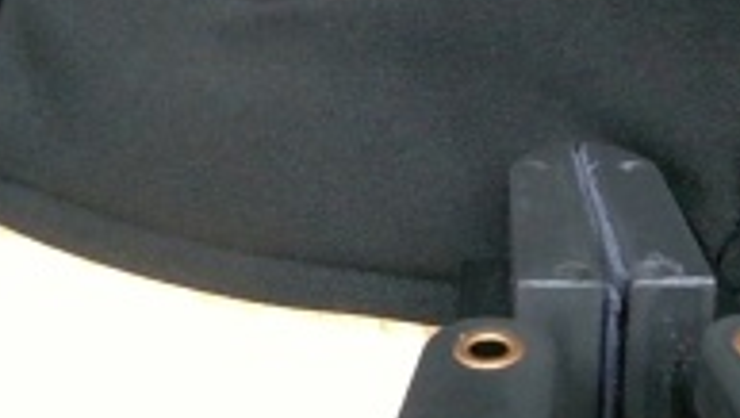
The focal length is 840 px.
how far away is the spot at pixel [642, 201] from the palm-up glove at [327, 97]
4.9 centimetres.
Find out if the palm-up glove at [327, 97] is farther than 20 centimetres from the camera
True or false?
False.
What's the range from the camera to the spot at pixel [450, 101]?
11.5 centimetres.
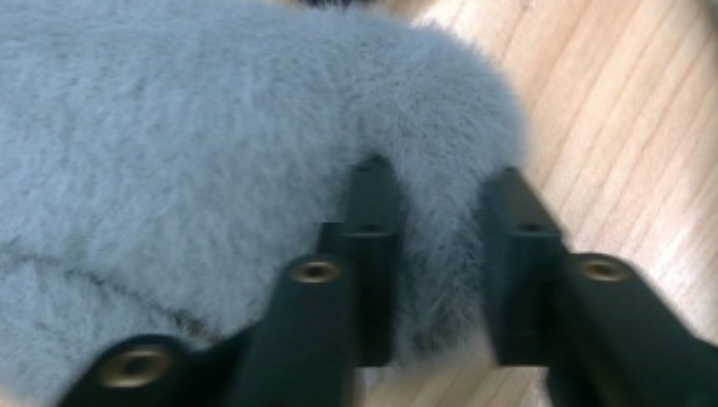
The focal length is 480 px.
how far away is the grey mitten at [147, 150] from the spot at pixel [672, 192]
12.3 centimetres.
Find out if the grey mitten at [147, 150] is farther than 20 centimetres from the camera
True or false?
False.
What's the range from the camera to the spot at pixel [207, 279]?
10.8 centimetres.
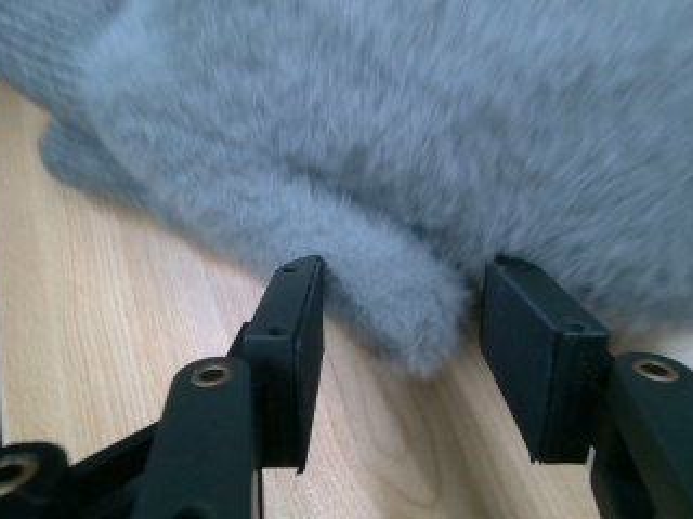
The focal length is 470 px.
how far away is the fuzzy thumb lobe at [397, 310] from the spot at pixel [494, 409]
4.9 centimetres.
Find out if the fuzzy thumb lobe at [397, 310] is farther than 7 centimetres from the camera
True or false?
True.
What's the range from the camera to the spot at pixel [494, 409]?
12.7 centimetres.
